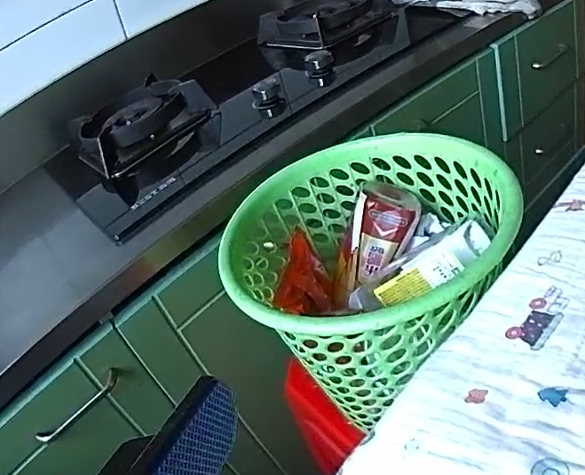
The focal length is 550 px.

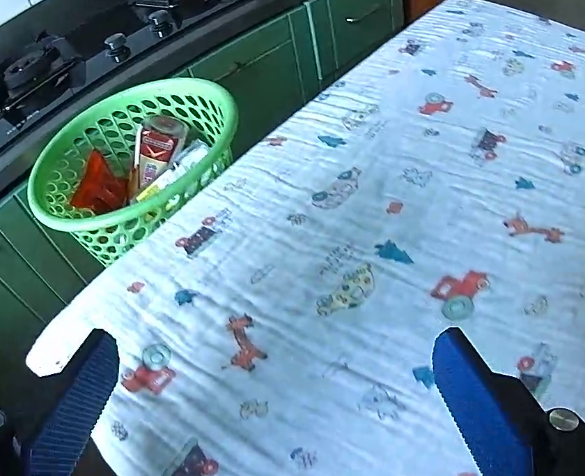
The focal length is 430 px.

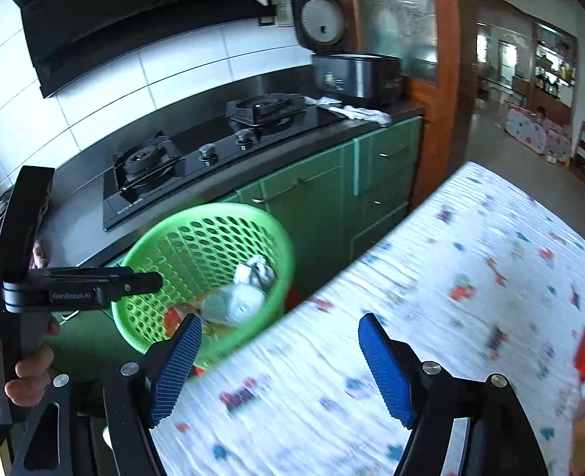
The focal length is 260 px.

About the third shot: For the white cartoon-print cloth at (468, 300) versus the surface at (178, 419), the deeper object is the white cartoon-print cloth at (468, 300).
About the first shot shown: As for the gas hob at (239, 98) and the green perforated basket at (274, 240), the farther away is the gas hob.
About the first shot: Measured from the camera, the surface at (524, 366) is 317 mm away.
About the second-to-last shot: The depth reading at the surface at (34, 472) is 64 mm.
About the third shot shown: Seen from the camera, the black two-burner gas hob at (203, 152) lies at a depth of 606 mm.
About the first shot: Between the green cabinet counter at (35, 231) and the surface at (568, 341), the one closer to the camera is the surface at (568, 341).
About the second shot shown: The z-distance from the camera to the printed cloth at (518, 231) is 314 mm.
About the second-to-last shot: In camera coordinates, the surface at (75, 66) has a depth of 748 mm.
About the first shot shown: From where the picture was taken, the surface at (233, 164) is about 698 mm away.
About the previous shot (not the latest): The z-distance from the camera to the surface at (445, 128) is 406 mm.
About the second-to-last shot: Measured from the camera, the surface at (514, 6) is 2325 mm away.
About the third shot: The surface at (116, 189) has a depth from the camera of 608 mm.
